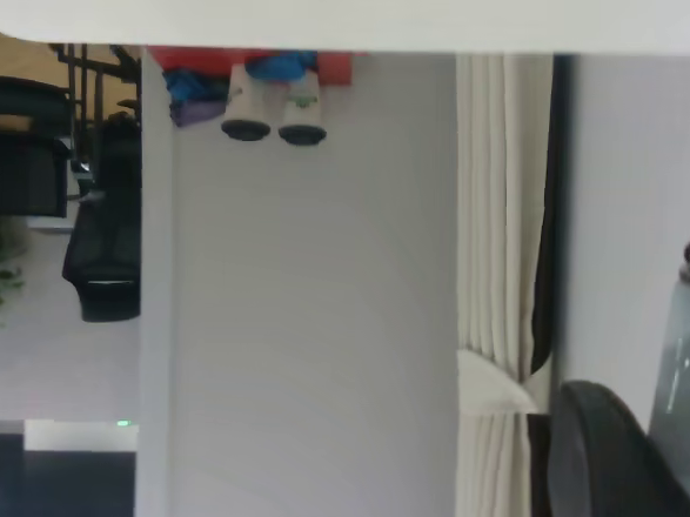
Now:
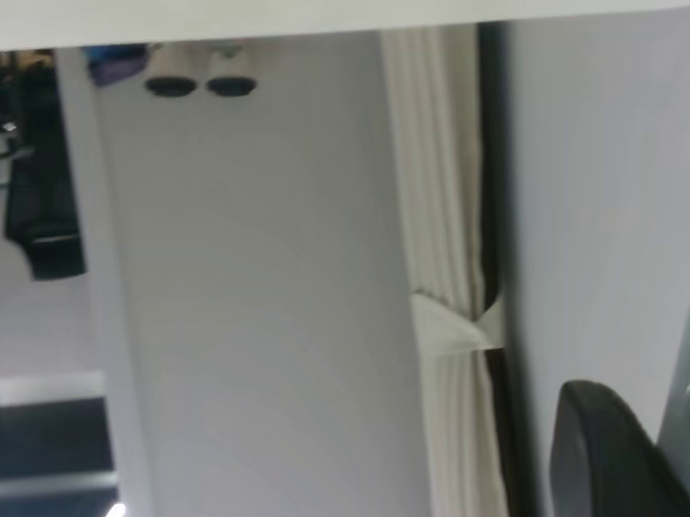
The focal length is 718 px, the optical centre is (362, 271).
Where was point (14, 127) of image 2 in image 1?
[89, 168]
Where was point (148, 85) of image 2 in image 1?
[225, 127]
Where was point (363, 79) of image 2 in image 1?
[429, 141]
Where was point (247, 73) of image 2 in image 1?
[319, 124]
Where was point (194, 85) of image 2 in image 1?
[268, 129]
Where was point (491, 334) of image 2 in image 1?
[537, 398]
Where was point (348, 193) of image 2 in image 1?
[403, 248]
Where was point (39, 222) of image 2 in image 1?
[98, 264]
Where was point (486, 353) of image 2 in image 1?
[528, 417]
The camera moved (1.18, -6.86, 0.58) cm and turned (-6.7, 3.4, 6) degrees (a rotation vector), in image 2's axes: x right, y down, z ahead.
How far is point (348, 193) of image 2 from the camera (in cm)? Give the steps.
Same point in image 1: (403, 248)
Lens distortion: small
With the camera's turn undone = (403, 248) rotated by (6.7, -3.4, -6) degrees = (354, 161)
Shift in y = 161 - 193 = -32 px
Pixels from centre = 161 - 271 = -110 px
Depth = (focal length * move down - pixels from centre * move ahead) / shift = (718 * (-6.86) - (-110) * 0.58) / (-32) = (-4925.48 - (-63.8)) / (-32) = -4861.68 / (-32) = 151.9 cm
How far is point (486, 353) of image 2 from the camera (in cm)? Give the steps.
Same point in image 1: (528, 417)
Lens distortion: small
With the camera's turn undone = (528, 417) rotated by (6.7, -3.4, -6) degrees = (491, 315)
Shift in y = 315 - 353 = -38 px
Pixels from centre = 315 - 271 = 44 px
Depth = (focal length * move down - pixels from centre * move ahead) / shift = (718 * (-6.86) - 44 * 0.58) / (-38) = (-4925.48 - 25.52) / (-38) = -4951 / (-38) = 130.3 cm
